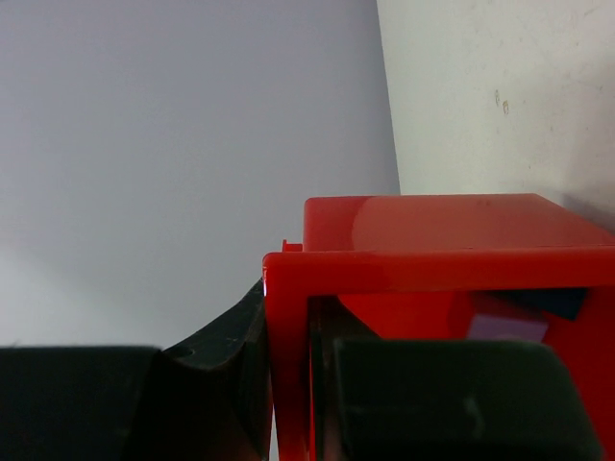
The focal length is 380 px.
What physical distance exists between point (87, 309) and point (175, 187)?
25.3 centimetres

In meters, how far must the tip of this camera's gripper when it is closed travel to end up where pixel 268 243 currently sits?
0.402

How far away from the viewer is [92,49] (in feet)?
1.562

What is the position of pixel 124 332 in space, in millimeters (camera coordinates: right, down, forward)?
(-304, 159, 597)

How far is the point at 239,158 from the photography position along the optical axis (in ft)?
1.670

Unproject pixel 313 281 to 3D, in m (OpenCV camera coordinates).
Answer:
(0.000, 0.012, 0.091)

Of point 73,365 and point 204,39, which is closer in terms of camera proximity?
point 73,365

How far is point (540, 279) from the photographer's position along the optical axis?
93mm

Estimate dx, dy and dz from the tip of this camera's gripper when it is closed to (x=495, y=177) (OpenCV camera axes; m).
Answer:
(0.112, -0.057, 0.064)

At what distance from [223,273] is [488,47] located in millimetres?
456

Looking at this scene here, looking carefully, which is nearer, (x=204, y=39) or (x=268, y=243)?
(x=204, y=39)

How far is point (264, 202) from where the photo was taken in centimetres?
52.5

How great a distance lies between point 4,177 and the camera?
0.531 metres

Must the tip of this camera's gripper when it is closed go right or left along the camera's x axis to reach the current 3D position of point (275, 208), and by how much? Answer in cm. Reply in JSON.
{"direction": "left", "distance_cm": 4.6}

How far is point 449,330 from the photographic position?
0.171 metres

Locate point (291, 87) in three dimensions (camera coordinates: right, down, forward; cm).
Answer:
(-2.8, -18.7, 48.0)

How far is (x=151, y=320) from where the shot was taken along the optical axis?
1.926 ft

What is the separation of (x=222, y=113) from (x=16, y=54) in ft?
0.907

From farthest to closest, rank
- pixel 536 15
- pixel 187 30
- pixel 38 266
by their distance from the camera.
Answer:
pixel 38 266, pixel 187 30, pixel 536 15

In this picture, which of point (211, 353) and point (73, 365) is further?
point (211, 353)

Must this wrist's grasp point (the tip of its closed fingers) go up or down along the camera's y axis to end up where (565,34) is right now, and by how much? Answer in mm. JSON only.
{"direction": "up", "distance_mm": 98}

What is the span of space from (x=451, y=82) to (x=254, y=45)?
301 mm

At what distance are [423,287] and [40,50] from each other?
59.7 cm

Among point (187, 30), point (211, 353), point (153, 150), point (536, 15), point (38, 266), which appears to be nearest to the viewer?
point (211, 353)

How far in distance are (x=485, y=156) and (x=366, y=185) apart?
0.298 m

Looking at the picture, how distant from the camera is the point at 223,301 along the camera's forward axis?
576mm

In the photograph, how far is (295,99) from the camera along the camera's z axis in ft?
1.589
